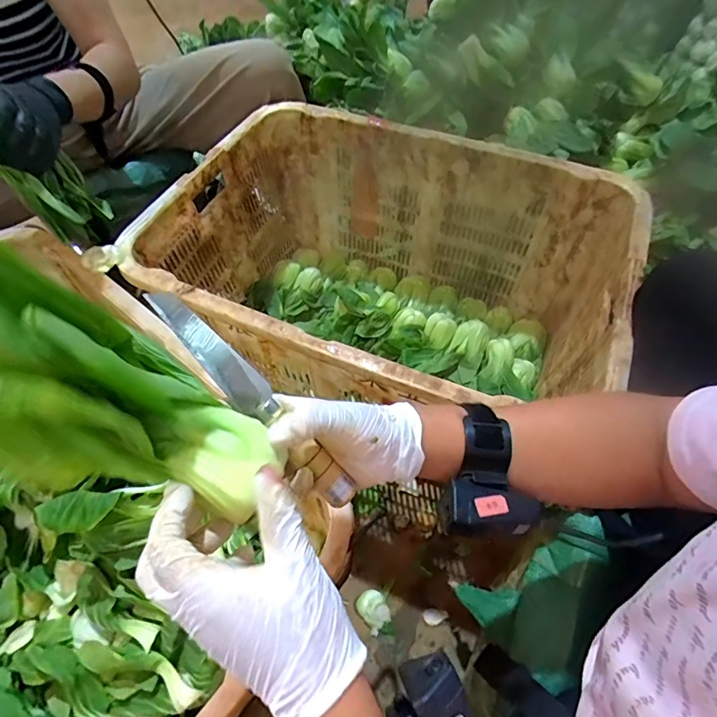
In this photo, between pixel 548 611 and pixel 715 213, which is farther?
pixel 715 213

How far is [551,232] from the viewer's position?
30.94 inches

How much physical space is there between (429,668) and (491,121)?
1.100 metres

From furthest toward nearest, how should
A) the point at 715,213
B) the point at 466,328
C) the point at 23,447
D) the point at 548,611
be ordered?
the point at 715,213 → the point at 466,328 → the point at 548,611 → the point at 23,447

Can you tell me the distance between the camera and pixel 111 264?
23.48 inches

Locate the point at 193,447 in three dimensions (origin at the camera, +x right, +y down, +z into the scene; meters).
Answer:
(-0.099, 0.054, 0.269)

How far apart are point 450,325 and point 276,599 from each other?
72.0cm

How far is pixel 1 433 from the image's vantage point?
181 mm

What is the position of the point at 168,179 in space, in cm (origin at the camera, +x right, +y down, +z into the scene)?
(-37.6, -35.3, 88.4)

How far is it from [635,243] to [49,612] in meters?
0.941

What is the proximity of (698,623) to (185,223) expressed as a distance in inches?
29.69

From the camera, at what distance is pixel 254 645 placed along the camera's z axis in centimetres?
21.6

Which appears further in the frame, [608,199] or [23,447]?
[608,199]

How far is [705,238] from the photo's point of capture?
96.8 cm

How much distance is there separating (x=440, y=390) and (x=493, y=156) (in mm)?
453

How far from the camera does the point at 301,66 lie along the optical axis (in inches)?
41.24

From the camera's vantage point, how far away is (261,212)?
103.2 centimetres

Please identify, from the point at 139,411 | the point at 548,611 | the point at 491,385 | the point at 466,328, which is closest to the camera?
the point at 139,411

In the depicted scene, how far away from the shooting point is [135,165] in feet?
2.856

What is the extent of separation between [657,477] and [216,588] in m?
0.315

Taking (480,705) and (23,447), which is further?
(480,705)

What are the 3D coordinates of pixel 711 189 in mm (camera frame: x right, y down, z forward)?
(805, -386, 1020)

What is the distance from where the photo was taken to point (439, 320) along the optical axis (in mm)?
885
